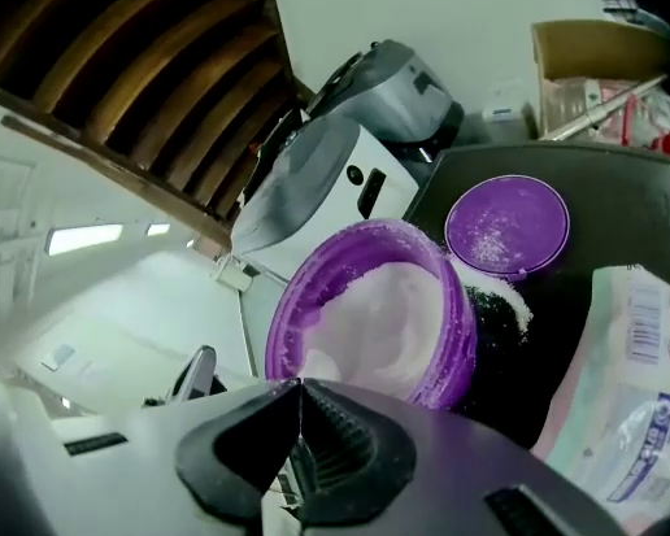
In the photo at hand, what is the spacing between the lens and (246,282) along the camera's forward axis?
4.039 meters

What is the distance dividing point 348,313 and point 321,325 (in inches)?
1.31

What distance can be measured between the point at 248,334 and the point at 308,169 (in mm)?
2982

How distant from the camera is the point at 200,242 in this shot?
4.149 meters

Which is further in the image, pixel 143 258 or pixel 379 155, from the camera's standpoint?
pixel 143 258

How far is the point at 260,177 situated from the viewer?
0.507 meters

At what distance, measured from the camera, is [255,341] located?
251.2 centimetres

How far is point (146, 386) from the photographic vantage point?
2.963 feet

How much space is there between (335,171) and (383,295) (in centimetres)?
35.4

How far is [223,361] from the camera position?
184.6cm

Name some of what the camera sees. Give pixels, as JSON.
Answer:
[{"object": "tub", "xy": [377, 318]}, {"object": "printed detergent bag", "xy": [643, 388]}]

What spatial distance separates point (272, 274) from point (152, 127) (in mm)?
958

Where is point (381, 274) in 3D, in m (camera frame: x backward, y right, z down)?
(-0.197, 0.046, 0.006)

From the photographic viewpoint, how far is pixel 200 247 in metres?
4.180

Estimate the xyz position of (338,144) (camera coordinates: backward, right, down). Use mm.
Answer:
(-450, 15, -304)

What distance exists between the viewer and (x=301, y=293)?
20.8 cm

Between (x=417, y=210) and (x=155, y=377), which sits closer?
(x=417, y=210)

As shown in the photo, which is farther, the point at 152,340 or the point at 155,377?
the point at 152,340
